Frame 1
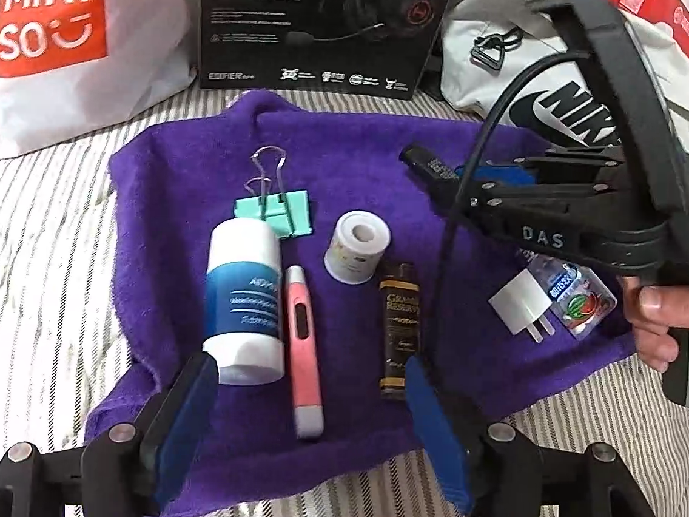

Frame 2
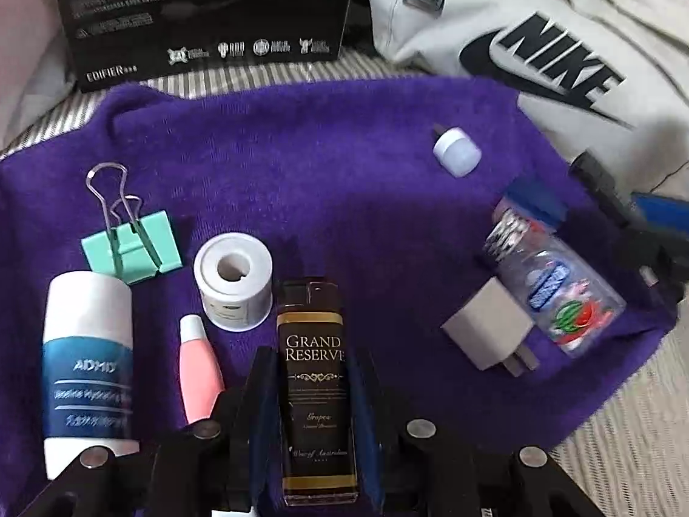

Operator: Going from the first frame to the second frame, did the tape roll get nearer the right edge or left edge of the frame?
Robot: left edge
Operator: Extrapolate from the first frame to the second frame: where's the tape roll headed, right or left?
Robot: left
